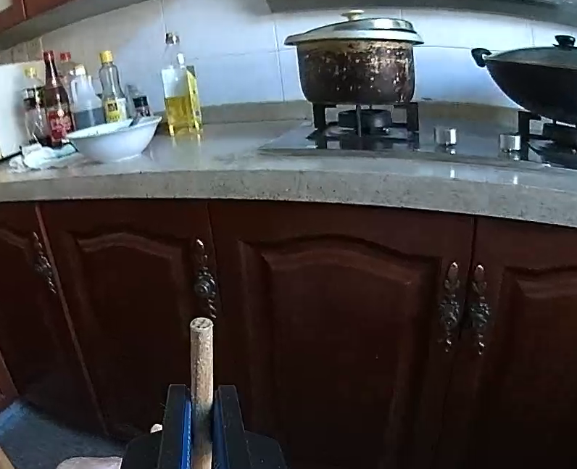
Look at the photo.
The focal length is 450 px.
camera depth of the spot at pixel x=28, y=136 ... 45 inches
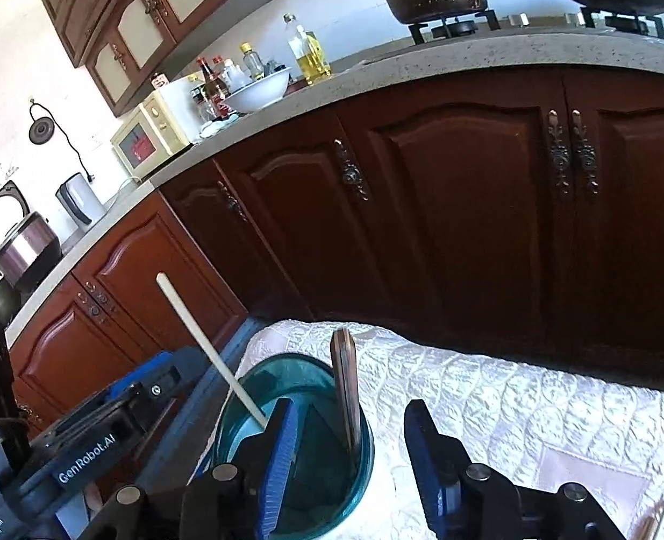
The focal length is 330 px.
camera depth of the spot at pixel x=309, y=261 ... 37 inches
